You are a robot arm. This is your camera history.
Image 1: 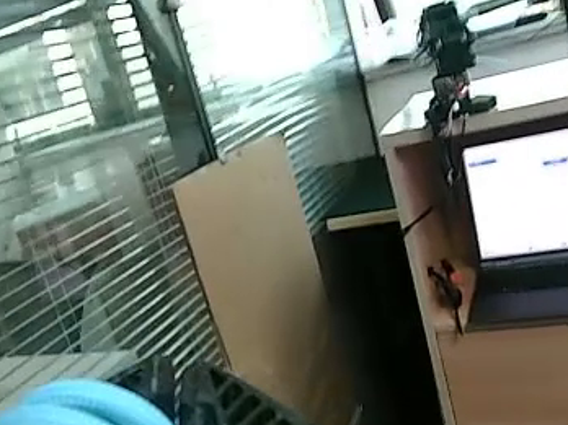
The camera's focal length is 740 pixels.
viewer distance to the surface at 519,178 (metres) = 1.30
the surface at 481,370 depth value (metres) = 1.22
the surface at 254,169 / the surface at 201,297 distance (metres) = 0.27
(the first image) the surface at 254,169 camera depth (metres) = 1.33
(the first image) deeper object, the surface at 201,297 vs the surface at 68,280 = surface at 201,297
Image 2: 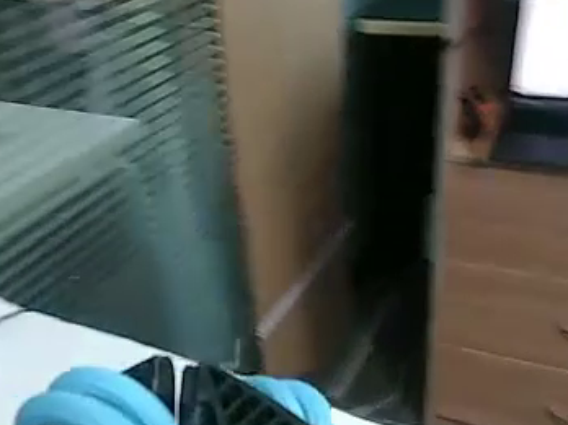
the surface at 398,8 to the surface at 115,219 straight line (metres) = 0.83
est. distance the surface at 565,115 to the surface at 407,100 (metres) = 0.43
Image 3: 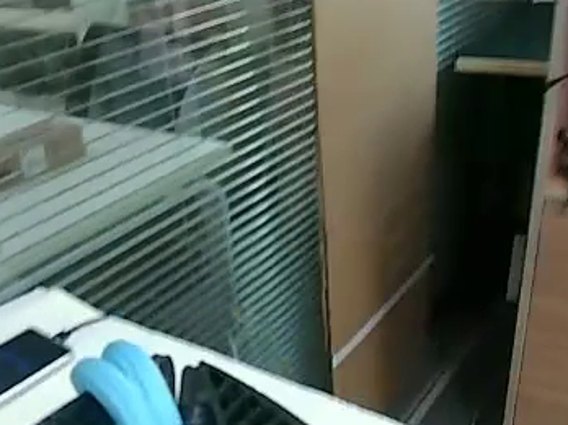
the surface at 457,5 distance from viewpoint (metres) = 1.54
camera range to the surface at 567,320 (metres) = 1.25
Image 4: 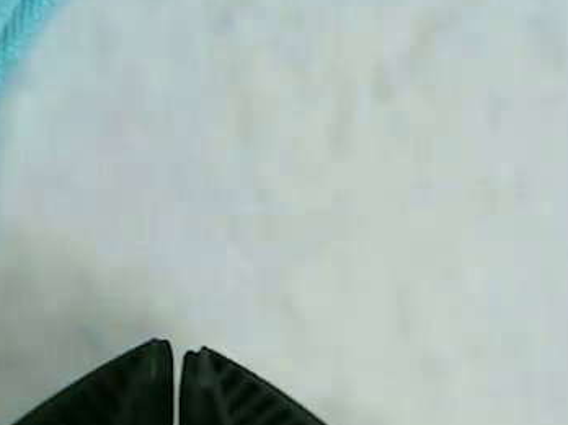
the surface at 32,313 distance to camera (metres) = 0.15
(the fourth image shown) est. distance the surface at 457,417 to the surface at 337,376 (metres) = 0.03
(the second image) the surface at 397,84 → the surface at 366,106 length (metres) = 0.10
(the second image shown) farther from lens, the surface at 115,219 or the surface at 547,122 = surface at 547,122
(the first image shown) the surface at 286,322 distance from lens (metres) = 1.36
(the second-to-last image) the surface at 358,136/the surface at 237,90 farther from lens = surface at 358,136
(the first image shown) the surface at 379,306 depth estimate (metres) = 1.77
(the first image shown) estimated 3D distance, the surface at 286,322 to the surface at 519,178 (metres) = 0.47
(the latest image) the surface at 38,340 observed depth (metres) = 0.15
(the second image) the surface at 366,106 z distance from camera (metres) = 1.62
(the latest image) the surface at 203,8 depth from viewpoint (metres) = 0.17
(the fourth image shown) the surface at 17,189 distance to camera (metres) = 0.16
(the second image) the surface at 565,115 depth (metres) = 1.30
